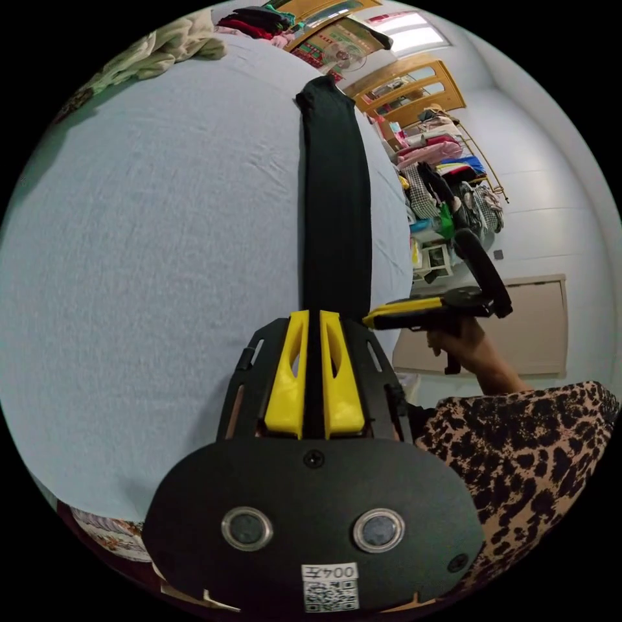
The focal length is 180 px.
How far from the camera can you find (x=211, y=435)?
0.190 meters

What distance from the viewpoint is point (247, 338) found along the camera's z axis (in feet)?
0.776

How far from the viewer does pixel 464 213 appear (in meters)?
1.640

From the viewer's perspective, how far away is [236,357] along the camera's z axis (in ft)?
0.735

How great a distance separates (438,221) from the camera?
1.847 m
